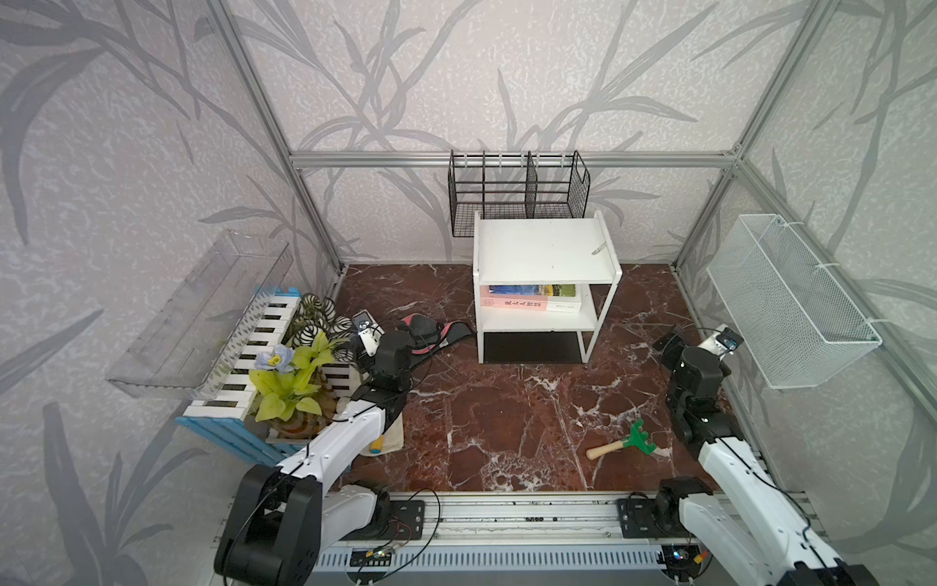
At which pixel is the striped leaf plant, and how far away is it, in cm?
(314, 316), 78.2 cm
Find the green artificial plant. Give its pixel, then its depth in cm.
(282, 376), 72.5 cm
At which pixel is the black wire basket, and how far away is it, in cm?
(489, 182), 104.4 cm
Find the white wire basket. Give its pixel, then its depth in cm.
(784, 326), 80.4 cm
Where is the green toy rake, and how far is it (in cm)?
(638, 439), 86.1 cm
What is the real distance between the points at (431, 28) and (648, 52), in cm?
47.9
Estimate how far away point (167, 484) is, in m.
0.631
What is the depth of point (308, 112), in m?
0.886
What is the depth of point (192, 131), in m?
0.682
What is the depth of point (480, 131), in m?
0.930
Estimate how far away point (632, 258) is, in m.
1.274
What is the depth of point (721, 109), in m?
0.889
